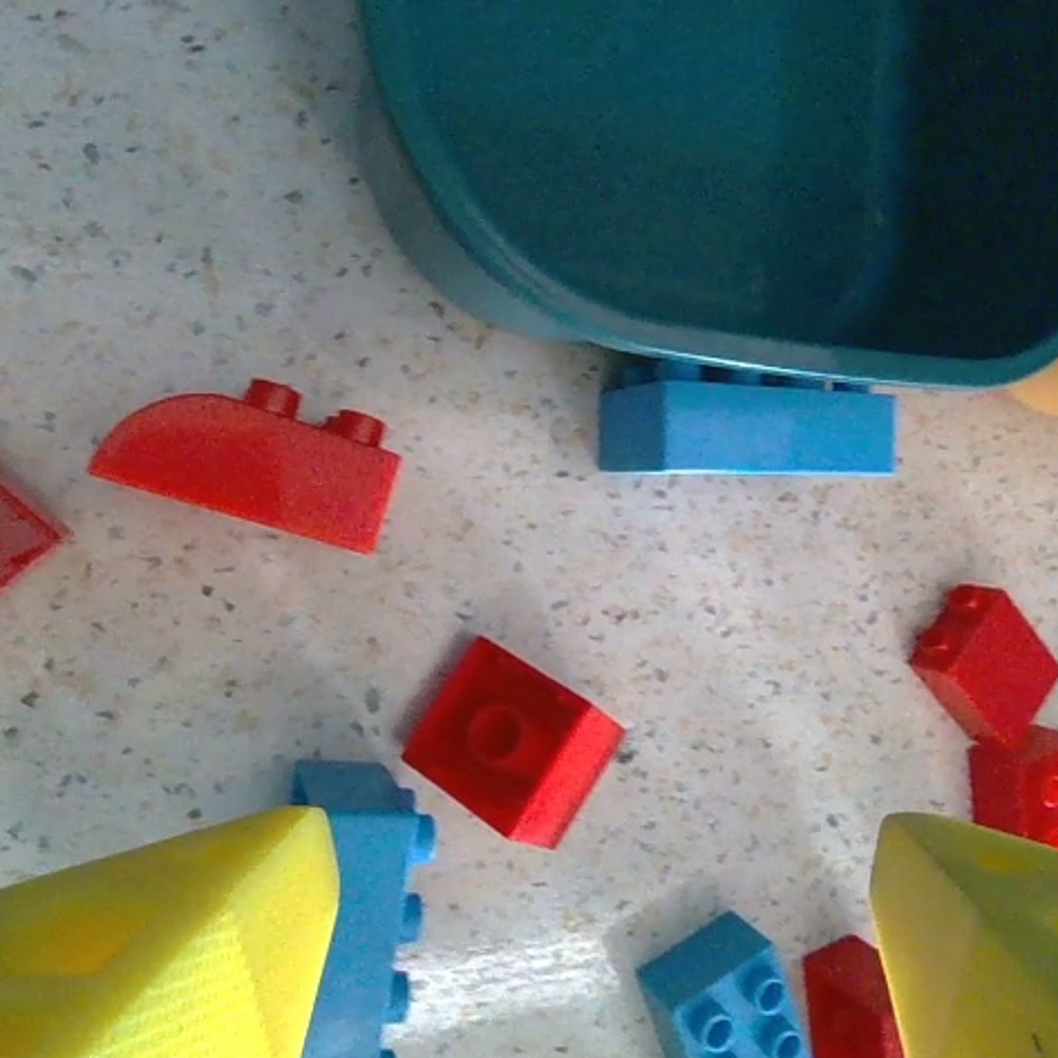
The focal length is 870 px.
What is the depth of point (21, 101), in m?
0.16
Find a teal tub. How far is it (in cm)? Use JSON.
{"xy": [830, 189], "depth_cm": 22.6}
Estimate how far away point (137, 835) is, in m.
0.17
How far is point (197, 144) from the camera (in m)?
0.17
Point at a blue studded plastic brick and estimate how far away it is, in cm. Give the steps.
Pixel: (716, 989)
Endpoints: (656, 1030), (788, 986)
Span in the image = √((788 - 656)² + (1030 - 986)²) = 139 px
Real span ≈ 3.4 cm
Distance = focal length × real span / span in the image = 870 × 3.4 / 139 = 21.3 cm
